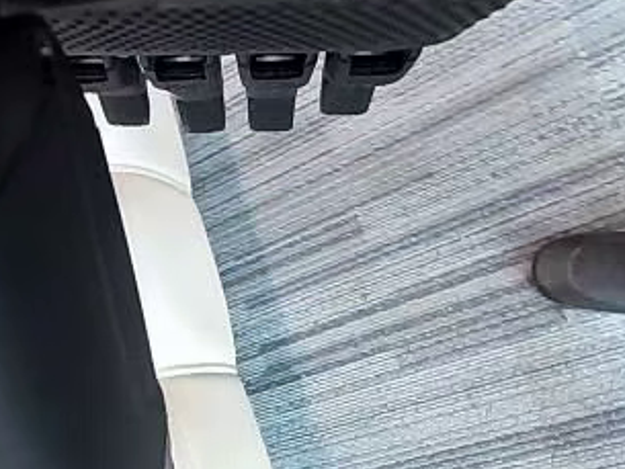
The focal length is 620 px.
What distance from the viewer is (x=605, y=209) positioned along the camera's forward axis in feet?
1.998

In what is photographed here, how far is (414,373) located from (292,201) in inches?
9.06

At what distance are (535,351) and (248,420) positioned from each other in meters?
0.268

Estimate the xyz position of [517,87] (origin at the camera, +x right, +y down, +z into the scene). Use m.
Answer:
(0.200, -0.148, 0.654)

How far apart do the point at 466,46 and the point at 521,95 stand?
3.22 inches

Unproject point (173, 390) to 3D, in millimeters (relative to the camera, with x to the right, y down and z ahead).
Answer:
(-106, 119, 471)

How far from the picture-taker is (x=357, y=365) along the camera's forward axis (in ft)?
2.195

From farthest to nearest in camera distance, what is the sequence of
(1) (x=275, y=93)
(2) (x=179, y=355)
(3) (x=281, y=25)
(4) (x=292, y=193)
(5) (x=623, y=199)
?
(4) (x=292, y=193), (5) (x=623, y=199), (2) (x=179, y=355), (1) (x=275, y=93), (3) (x=281, y=25)

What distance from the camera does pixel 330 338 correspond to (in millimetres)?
684

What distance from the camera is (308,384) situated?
68.5 cm

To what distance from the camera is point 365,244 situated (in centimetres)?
68.7

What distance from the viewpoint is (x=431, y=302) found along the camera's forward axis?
0.653 metres

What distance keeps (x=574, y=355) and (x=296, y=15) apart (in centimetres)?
59.5

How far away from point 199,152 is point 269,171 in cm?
11.0

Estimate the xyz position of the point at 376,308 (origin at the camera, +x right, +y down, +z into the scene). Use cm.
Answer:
(6.4, 7.5, 67.1)

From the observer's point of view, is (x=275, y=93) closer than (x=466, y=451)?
Yes

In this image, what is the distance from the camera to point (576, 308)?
0.605 m

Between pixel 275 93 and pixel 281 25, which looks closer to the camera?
pixel 281 25

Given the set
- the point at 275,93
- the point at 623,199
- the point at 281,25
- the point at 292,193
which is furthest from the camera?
the point at 292,193

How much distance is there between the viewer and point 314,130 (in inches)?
29.04

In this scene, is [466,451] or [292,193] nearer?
[466,451]

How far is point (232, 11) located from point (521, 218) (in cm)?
60.2

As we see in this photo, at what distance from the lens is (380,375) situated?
66.0cm
